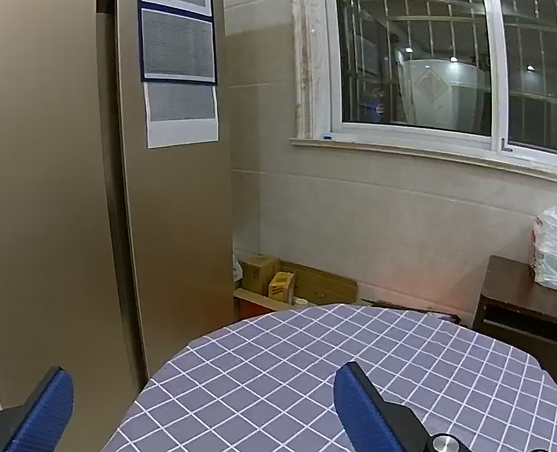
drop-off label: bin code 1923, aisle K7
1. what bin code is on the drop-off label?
The bin code is 1923.
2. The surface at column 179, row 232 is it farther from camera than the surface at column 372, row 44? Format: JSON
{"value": false}
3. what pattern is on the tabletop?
white grid lines on greyish purple
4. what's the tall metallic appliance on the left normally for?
keeping food cold
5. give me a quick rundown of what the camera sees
An indoor room with a rounded table covered in a grid pattern in front and a tall metallic-finish refrigerator on the left with papers on its side. Behind the table are a tiled wall, a white-framed window, some cardboard boxes low in the corner, and a dark wooden stand with a plastic bag on the right. Two blue gripper fingers show at the bottom.
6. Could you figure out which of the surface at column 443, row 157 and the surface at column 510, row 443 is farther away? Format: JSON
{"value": "surface at column 443, row 157"}
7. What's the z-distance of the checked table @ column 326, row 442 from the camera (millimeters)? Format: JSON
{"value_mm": 339}
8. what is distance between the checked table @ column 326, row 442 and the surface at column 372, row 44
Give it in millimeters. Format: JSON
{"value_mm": 1497}
